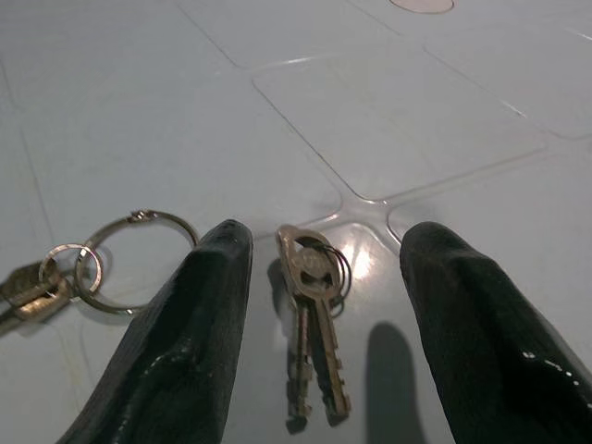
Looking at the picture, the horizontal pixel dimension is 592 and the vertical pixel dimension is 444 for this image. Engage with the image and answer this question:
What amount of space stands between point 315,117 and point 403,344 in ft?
0.389

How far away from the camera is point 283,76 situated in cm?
21.2

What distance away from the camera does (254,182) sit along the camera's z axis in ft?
0.522

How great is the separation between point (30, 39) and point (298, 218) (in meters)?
0.201

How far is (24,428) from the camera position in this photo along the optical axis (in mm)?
100

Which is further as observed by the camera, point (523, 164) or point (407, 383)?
point (523, 164)

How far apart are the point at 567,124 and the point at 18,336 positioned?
25.4 cm

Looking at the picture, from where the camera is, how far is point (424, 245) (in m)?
0.092

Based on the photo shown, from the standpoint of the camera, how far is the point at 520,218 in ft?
0.504

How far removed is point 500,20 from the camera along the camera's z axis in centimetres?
27.0

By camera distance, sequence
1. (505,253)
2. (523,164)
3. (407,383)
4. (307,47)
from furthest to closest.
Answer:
(307,47)
(523,164)
(505,253)
(407,383)

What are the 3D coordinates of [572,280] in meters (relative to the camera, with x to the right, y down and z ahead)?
(0.100, 0.022, 0.135)

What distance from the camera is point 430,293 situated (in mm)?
85

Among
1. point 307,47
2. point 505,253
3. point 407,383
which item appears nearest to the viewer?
point 407,383

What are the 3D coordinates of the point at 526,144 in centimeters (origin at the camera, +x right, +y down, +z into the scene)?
(11.3, -3.6, 18.4)

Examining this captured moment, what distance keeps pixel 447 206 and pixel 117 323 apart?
0.429ft

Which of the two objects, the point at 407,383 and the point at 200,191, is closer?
the point at 407,383

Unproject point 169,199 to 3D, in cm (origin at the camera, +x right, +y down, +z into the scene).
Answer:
(-5.0, -0.8, 15.0)

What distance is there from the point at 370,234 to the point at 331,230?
0.015m

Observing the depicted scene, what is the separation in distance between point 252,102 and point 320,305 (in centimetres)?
12.3

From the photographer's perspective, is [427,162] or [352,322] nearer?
[352,322]

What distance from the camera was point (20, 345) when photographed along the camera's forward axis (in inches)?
4.43

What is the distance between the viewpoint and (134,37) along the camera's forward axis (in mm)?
229
